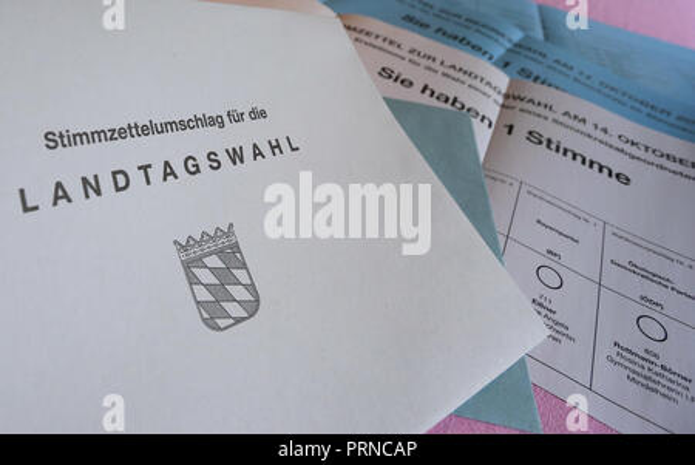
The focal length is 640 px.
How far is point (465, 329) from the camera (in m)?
0.225
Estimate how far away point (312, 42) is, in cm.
27.7
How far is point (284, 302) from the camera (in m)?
0.210
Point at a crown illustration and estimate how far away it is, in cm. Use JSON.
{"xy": [206, 243], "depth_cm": 20.7}
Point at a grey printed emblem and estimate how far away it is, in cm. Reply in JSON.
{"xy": [220, 278], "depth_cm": 20.5}
